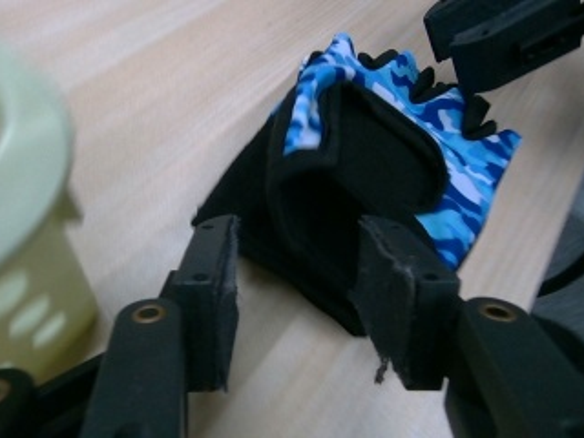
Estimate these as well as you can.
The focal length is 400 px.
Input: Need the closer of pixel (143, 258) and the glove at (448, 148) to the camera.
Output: pixel (143, 258)
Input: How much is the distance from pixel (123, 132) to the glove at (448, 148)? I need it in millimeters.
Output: 125 millimetres
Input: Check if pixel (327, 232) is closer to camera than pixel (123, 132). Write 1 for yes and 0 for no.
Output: 1
